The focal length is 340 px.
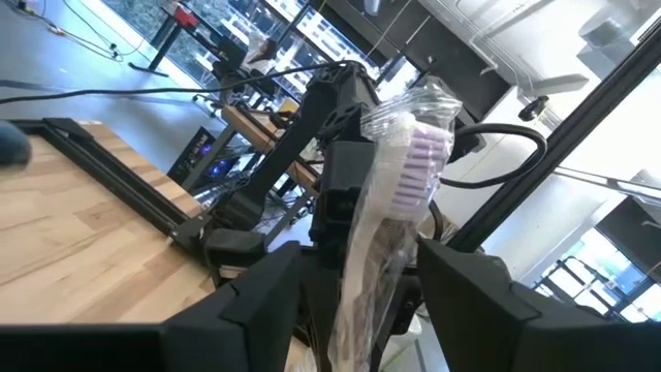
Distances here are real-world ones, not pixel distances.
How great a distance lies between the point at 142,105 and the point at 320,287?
363.9 cm

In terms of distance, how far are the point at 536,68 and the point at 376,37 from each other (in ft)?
6.101

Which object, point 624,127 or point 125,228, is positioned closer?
point 125,228

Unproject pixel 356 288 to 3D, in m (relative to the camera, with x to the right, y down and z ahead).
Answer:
(0.008, 0.033, 0.111)

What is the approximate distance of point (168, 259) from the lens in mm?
580

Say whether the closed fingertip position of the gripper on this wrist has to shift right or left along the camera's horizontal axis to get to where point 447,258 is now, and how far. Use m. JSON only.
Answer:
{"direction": "right", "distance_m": 0.020}

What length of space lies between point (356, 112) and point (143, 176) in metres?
0.622

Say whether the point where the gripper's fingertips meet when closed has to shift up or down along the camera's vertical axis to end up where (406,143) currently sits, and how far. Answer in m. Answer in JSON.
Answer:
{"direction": "up", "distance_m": 0.031}

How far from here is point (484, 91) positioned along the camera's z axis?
14.044 ft

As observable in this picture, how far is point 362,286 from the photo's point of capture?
0.111 meters

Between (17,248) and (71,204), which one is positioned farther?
(71,204)

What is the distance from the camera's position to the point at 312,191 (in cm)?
183.0

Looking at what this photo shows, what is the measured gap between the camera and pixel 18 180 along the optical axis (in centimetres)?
49.6

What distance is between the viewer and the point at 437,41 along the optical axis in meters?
4.235

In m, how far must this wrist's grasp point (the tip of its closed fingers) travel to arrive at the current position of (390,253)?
0.009

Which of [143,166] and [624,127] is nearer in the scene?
[143,166]

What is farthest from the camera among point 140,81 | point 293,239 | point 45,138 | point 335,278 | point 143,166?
point 140,81

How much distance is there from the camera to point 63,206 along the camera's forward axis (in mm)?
515

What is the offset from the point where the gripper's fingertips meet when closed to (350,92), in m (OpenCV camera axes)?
(0.013, -0.141, 0.312)

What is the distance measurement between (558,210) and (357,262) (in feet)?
14.439

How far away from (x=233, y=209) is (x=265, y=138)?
131.7cm

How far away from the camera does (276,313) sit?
73 millimetres

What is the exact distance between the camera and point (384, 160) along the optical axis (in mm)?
90

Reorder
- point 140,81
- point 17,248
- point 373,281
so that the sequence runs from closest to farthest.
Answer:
point 373,281 → point 17,248 → point 140,81

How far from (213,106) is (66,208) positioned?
409.6 cm

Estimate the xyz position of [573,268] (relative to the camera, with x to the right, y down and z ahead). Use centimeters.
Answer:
(287.4, 94.1, 394.7)

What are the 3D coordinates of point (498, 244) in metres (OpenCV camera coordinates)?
(1.928, 0.642, 3.874)
